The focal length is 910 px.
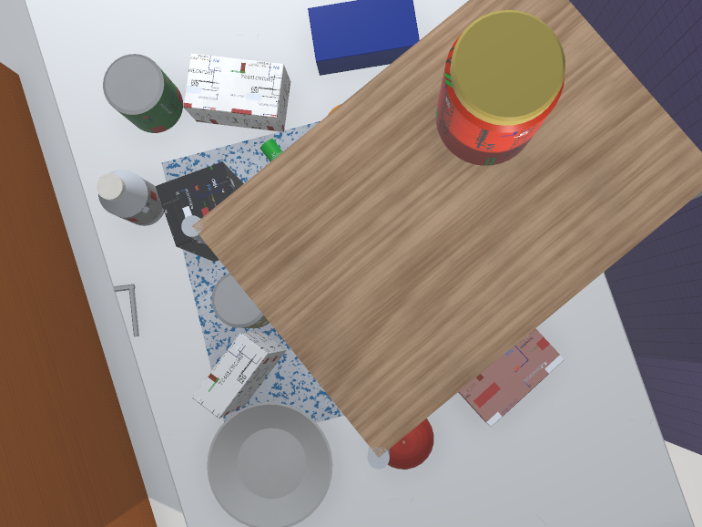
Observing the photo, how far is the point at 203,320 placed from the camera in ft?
3.833

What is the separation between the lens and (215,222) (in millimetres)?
681

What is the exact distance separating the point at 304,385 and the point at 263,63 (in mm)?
405

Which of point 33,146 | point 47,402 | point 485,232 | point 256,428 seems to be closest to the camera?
point 485,232

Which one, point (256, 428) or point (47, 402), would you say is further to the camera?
point (47, 402)

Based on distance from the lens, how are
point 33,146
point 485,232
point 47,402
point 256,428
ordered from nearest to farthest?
point 485,232, point 256,428, point 47,402, point 33,146

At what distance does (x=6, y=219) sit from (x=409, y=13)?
848 mm

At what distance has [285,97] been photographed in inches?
45.47

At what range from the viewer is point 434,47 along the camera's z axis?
2.244ft

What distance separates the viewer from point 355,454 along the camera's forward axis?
114.8 cm

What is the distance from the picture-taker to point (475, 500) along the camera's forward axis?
1.138 metres

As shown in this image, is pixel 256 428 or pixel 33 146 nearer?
pixel 256 428

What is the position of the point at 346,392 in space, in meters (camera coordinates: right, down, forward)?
(-0.003, 0.095, 0.667)

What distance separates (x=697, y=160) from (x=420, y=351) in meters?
0.249

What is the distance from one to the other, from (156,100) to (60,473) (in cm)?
68.7

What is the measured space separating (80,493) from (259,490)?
50.0cm

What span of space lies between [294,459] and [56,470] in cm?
50.2

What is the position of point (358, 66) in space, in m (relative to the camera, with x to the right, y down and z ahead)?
(0.009, -0.254, 1.170)

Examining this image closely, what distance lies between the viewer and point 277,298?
67.5 centimetres

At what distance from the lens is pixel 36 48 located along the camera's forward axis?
192.3cm

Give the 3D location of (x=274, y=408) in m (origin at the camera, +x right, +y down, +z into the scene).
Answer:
(-0.096, 0.181, 1.135)

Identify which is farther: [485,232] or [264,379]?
[264,379]

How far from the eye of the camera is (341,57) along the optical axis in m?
1.125
